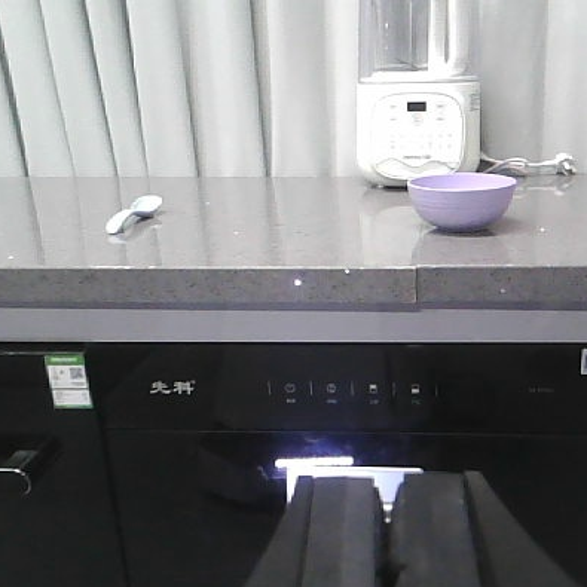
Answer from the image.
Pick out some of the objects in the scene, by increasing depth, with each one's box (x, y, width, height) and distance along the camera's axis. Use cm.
- purple bowl: [407, 172, 110, 60]; 85.0 cm
- white spoon: [106, 195, 56, 40]; 101.5 cm
- white blender: [357, 0, 123, 186]; 113.1 cm

